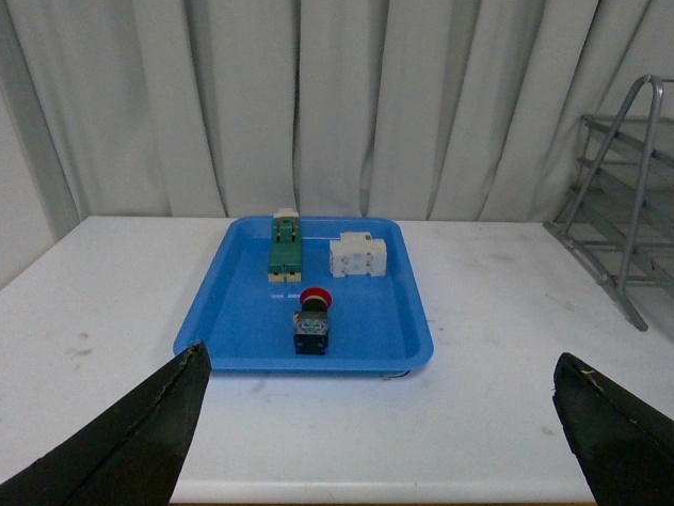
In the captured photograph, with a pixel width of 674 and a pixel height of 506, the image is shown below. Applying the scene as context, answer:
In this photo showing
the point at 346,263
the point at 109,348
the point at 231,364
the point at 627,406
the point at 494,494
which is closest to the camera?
the point at 627,406

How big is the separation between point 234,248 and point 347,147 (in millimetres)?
227

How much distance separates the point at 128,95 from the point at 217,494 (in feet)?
1.776

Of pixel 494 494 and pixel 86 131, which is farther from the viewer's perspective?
pixel 86 131

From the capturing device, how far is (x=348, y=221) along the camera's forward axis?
683 mm

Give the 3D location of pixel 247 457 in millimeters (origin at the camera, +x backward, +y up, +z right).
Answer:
(-356, -173, -75)

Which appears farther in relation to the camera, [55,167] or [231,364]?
[55,167]

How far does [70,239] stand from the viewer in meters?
0.688

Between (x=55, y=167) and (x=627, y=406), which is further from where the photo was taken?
(x=55, y=167)

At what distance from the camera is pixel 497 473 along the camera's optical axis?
347mm

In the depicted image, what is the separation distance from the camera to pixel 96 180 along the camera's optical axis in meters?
0.684

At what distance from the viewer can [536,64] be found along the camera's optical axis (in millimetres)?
581

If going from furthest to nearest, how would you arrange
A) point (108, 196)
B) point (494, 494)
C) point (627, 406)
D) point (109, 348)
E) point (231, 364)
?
point (108, 196)
point (109, 348)
point (231, 364)
point (494, 494)
point (627, 406)

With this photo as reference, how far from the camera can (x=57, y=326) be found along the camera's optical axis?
0.499m

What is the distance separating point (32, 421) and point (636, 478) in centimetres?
47.0

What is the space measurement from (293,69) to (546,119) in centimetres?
37.1

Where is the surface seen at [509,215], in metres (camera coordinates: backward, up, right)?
(-0.719, 0.064, 0.291)

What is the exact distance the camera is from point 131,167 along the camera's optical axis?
67.0cm

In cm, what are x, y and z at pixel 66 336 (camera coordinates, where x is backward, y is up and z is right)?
(-48.2, -9.6, -31.0)

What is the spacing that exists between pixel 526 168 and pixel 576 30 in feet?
0.629

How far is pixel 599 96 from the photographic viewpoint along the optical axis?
1.992 feet

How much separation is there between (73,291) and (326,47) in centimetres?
46.9

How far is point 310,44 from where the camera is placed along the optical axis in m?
0.570
